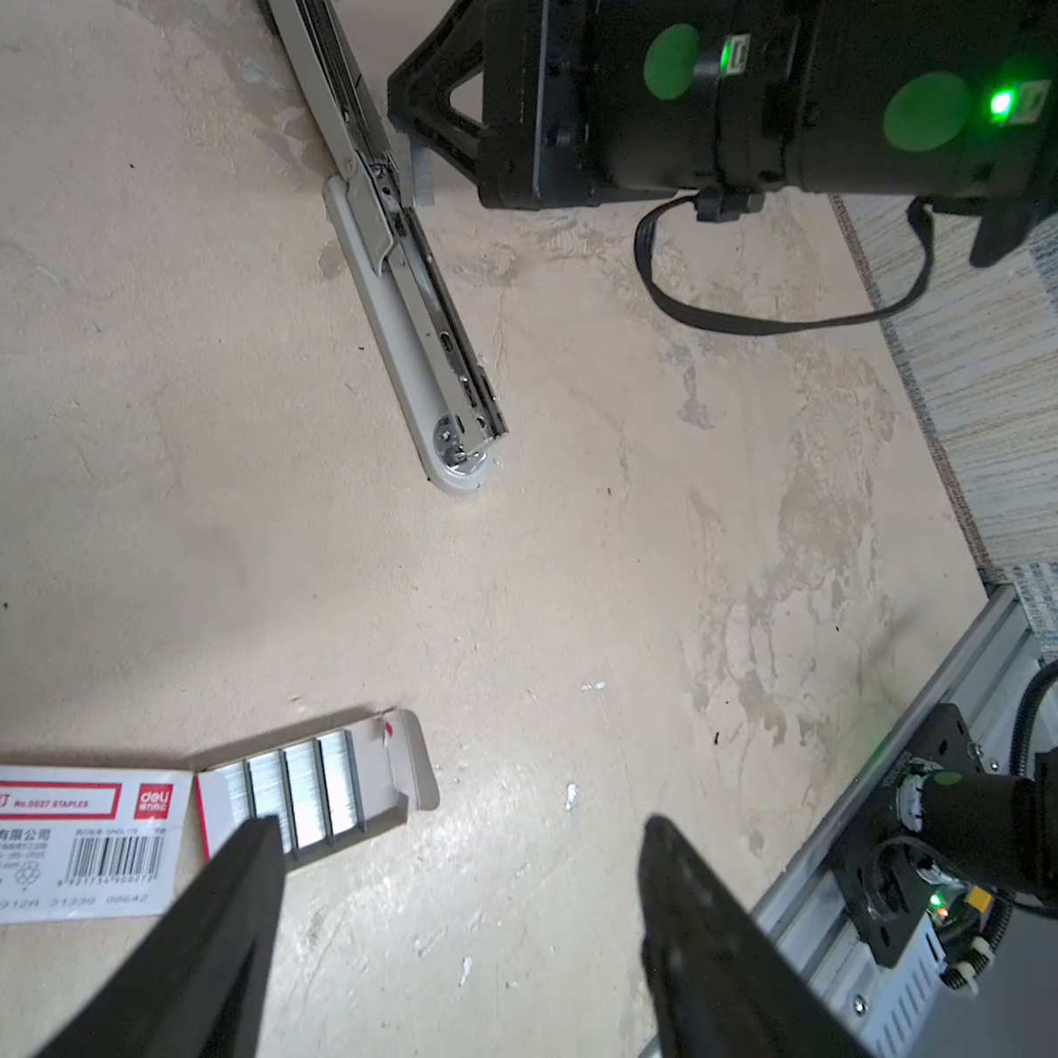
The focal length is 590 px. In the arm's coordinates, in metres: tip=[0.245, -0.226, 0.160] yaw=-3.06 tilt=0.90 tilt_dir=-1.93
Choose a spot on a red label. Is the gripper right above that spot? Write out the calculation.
Red label: pixel (158, 791)
Spot straight below the gripper: (263, 781)
Offset right in the image ≈ -0.033 m
Offset up in the image ≈ -0.001 m
Image right, in the arm's axes = (cos(yaw), sin(yaw)) = (cos(-3.06), sin(-3.06)) = (-0.997, -0.082)
Image up, in the arm's axes = (-sin(yaw), cos(yaw)) = (0.082, -0.997)
Move = offset right · image right + offset up · image up = -0.033 · (-0.997, -0.082) + (-0.001) · (0.082, -0.997) = (0.033, 0.004) m
New position = tip + move = (0.245, -0.226) + (0.033, 0.004) = (0.278, -0.222) m
Length of the move = √(0.033² + 0.004²) = 0.033 m
Lined up (within 0.02 m)? 0.033 ≥ 0.02, so no
